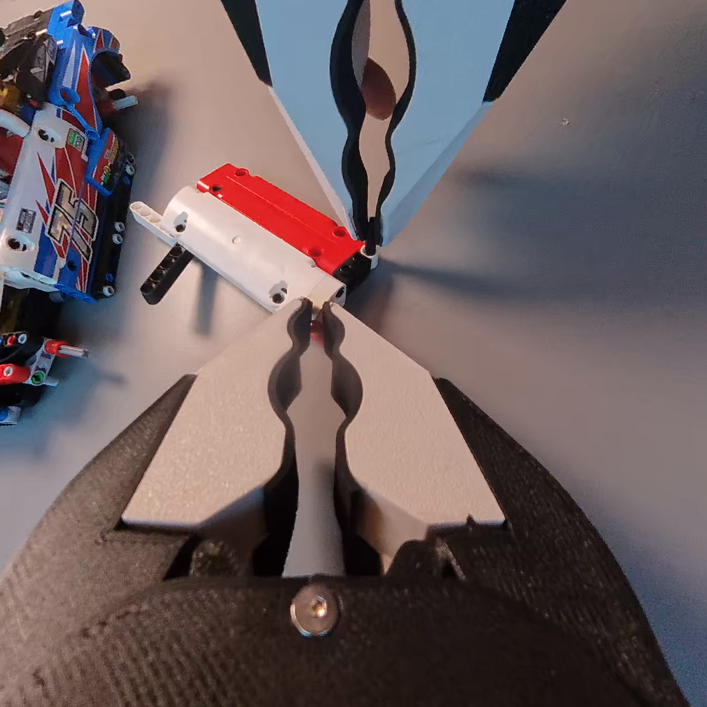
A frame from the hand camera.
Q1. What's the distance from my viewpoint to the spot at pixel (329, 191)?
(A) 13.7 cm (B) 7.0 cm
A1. (A) 13.7 cm

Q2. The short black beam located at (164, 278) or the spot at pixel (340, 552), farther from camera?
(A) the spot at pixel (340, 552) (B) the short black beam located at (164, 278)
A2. (B) the short black beam located at (164, 278)

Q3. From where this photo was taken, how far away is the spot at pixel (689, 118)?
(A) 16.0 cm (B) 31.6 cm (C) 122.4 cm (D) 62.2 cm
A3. (A) 16.0 cm

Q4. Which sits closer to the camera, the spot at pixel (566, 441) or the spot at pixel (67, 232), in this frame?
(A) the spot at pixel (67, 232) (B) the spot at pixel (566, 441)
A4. (B) the spot at pixel (566, 441)

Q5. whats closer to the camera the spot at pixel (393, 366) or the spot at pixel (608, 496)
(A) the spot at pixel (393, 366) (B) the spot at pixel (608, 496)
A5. (A) the spot at pixel (393, 366)

